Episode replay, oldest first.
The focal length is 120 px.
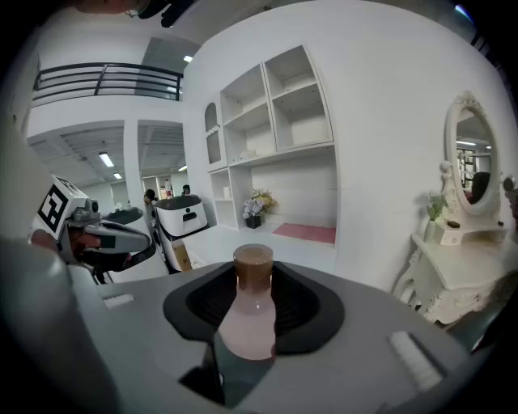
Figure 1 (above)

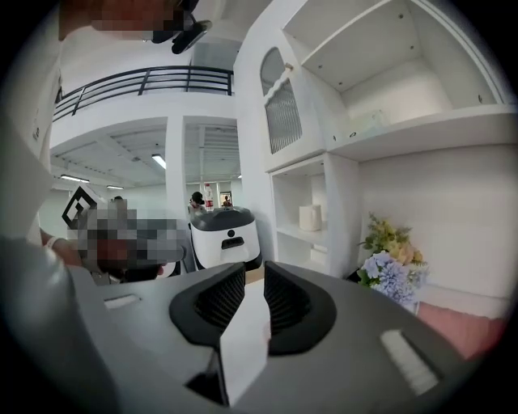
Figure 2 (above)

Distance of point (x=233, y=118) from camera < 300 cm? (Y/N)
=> Y
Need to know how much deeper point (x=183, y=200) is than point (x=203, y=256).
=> 51.9 cm
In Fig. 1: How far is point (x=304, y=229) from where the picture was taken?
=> 81.0 cm
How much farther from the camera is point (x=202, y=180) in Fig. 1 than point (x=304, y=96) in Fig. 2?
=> 131.4 cm
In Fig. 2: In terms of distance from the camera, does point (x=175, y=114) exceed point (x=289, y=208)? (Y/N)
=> Y
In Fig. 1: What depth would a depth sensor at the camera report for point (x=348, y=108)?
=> 39.0 cm
